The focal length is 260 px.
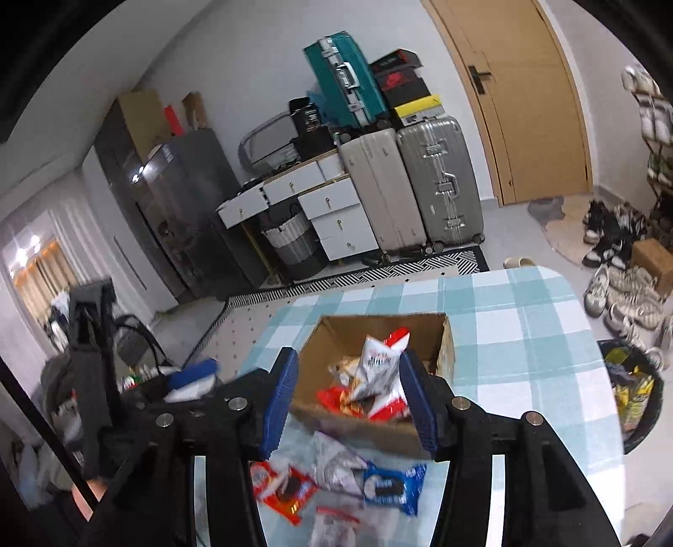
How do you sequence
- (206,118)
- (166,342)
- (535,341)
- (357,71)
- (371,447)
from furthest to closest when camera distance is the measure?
(166,342)
(206,118)
(357,71)
(535,341)
(371,447)

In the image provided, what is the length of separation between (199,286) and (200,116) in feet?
6.10

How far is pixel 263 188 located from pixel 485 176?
1.78m

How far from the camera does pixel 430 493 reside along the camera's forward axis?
0.785ft

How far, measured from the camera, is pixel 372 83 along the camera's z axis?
1.18 metres

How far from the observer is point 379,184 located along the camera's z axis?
1.51 m

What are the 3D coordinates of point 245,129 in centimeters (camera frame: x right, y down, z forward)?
(-94.8, -147.9, 189.9)

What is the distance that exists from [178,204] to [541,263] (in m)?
2.85

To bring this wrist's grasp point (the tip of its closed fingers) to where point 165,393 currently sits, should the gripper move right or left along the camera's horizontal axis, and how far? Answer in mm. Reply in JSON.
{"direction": "left", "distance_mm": 164}

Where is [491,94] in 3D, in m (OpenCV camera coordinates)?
(1.157, -1.578, 1.381)

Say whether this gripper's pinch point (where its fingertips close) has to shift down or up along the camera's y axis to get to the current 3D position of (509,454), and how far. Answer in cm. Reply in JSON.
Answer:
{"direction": "down", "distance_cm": 2.0}

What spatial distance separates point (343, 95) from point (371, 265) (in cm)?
118.7

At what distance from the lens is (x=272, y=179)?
1.64 m

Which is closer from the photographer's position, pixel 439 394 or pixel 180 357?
pixel 439 394

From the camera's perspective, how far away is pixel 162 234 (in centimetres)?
227.4

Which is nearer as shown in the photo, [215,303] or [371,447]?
[371,447]

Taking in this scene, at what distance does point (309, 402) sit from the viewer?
1.168ft

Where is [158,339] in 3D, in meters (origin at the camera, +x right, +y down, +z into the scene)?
(-2.306, 0.600, 2.486)

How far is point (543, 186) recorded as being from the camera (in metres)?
1.70

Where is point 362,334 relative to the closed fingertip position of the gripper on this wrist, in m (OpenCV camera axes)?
(0.022, 0.035, 0.287)

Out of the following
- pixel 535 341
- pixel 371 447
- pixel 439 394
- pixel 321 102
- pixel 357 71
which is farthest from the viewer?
pixel 321 102

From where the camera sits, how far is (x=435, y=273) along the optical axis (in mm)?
1484

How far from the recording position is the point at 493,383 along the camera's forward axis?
1.083ft

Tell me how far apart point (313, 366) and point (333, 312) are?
0.26 m

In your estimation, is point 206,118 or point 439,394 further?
point 206,118

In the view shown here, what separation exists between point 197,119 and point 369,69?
1746 mm

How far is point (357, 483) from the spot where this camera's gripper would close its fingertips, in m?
0.23
